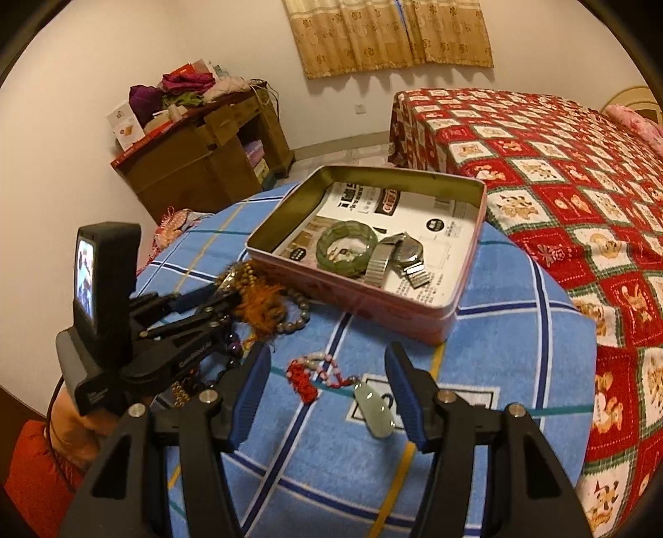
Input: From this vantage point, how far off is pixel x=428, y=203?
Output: 10 in.
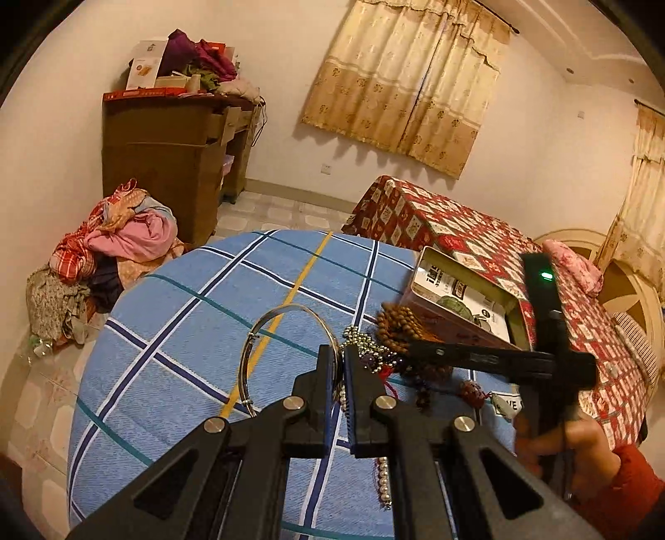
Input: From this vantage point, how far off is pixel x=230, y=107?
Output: 30 in.
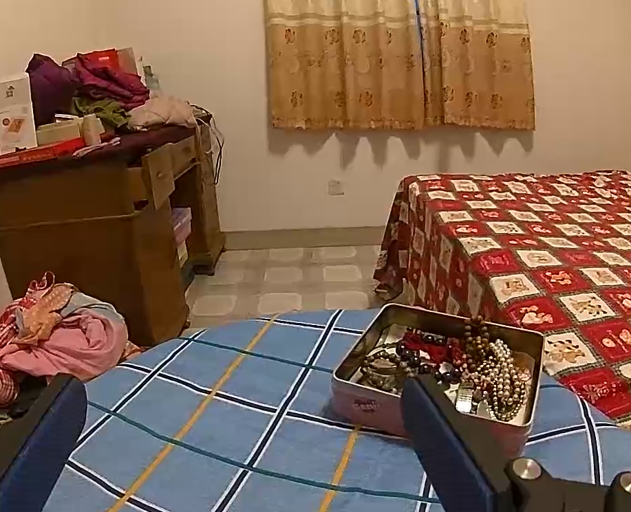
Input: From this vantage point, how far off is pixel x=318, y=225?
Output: 95 in.
